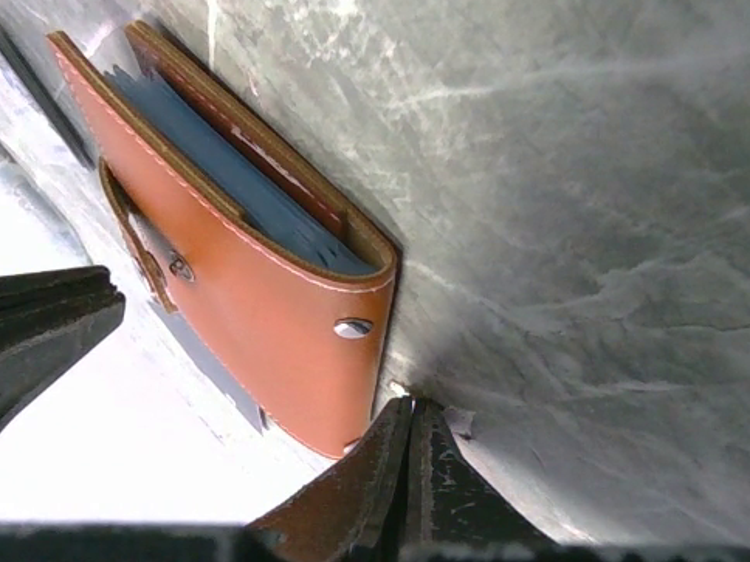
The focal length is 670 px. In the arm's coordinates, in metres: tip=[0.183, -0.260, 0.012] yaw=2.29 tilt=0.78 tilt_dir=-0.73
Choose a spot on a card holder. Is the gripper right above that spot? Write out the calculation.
Card holder: at (288, 318)
Spot straight below the gripper: (426, 404)
Offset right in the picture ~ -0.020 m
Offset up in the picture ~ 0.029 m
Picture right, in the arm's axes = (cos(yaw), sin(yaw)) = (cos(2.29), sin(2.29)) = (-0.659, 0.752)
Picture up, in the arm's axes = (-sin(yaw), cos(yaw)) = (-0.752, -0.659)
Move = offset right * picture right + offset up * picture up = -0.020 * (-0.659, 0.752) + 0.029 * (-0.752, -0.659) = (-0.009, -0.034) m
New position = tip + move = (0.183, -0.260) + (-0.009, -0.034) = (0.174, -0.294) m
Distance to move = sqrt((-0.009)**2 + (-0.034)**2) = 0.035 m
Lined up (within 0.02 m)? 0.035 >= 0.02, so no
